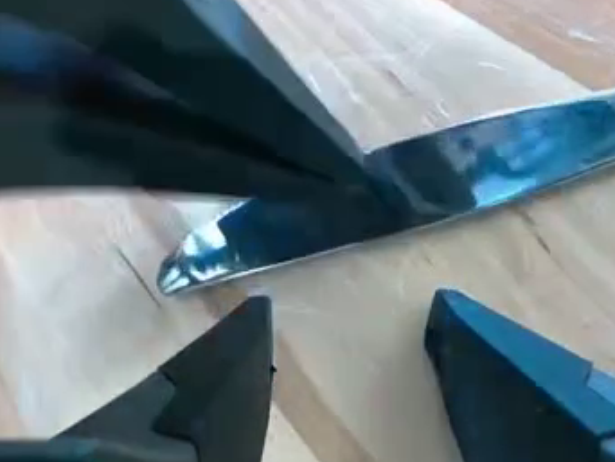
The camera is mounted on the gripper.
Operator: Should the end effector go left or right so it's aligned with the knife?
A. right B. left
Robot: A
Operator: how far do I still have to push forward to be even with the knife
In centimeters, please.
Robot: 0.9 cm
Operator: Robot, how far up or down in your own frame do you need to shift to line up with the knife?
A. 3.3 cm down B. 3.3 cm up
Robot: B
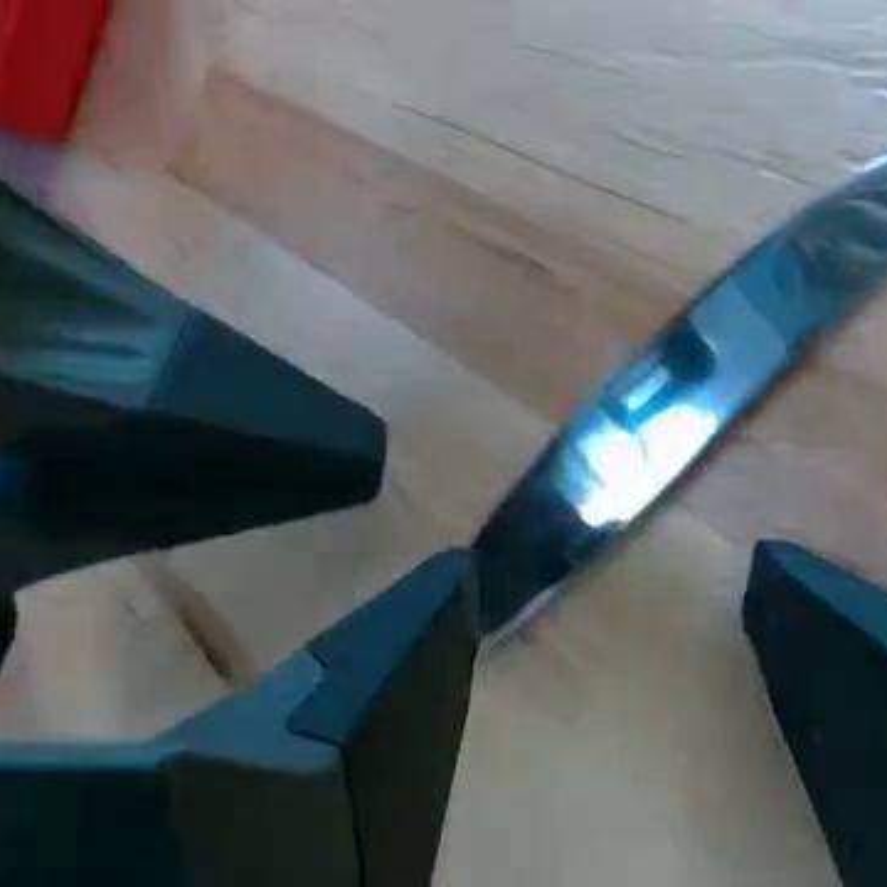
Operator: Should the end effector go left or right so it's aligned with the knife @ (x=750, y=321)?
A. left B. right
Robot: B
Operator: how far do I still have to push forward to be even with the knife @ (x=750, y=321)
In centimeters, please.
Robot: 1.5 cm
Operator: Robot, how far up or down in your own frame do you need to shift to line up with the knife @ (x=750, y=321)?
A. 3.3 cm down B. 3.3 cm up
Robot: B
